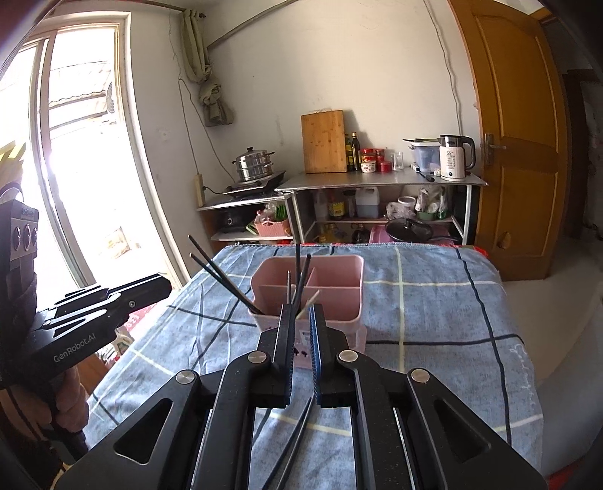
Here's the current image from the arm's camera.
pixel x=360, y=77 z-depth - 119.6cm
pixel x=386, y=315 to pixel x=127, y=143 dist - 164.6cm
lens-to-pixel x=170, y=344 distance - 40.1cm
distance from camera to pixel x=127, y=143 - 105.5cm
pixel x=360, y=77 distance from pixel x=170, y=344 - 173.1cm
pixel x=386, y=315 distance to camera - 37.7cm
